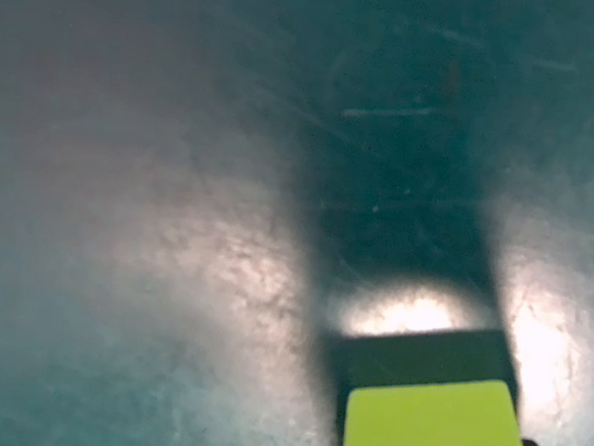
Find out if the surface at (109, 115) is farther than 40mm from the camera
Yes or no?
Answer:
yes
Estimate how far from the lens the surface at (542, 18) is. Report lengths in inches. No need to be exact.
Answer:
2in
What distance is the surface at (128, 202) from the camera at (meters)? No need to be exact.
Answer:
0.08m
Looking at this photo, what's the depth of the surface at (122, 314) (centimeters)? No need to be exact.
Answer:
9cm
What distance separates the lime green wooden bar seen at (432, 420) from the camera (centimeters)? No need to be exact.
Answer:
8cm
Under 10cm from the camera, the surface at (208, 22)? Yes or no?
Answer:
yes
